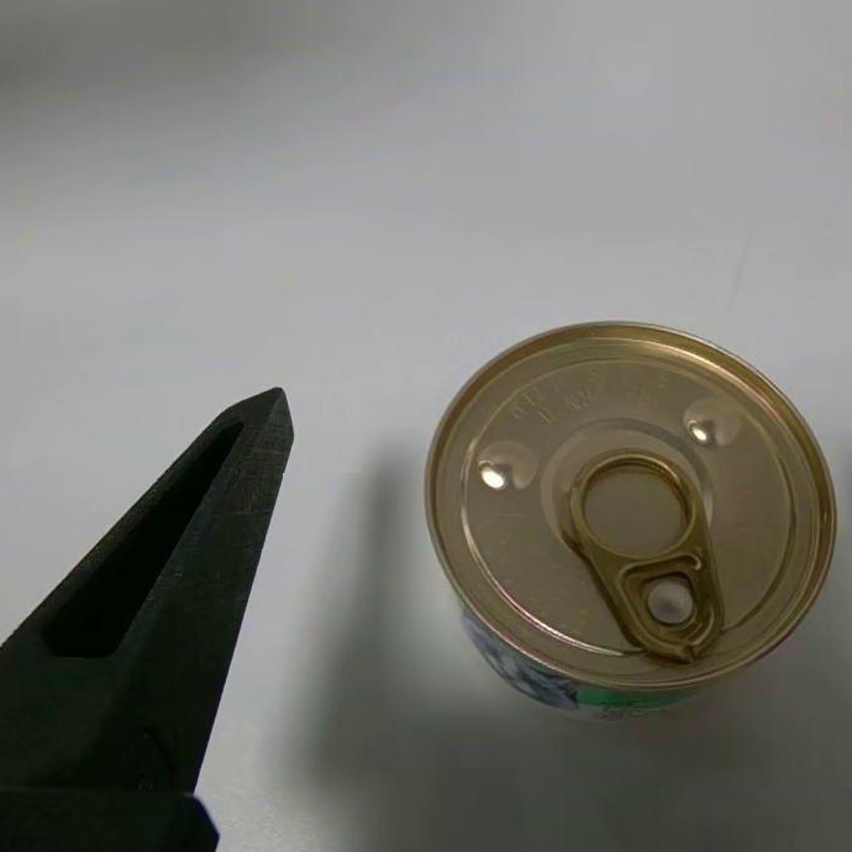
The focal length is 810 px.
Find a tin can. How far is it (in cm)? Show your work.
Location: (632, 515)
Opposite edges: (450, 577), (815, 442)
Apparent size = sqrt((815 - 450)^2 + (577 - 442)^2) = 389 px
Actual size ≈ 6.8 cm
Distance = focal length * actual size / apparent size = 810 * 6.8 / 389 = 14.2 cm
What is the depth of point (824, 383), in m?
0.198
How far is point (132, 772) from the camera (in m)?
0.076
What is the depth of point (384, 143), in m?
0.235
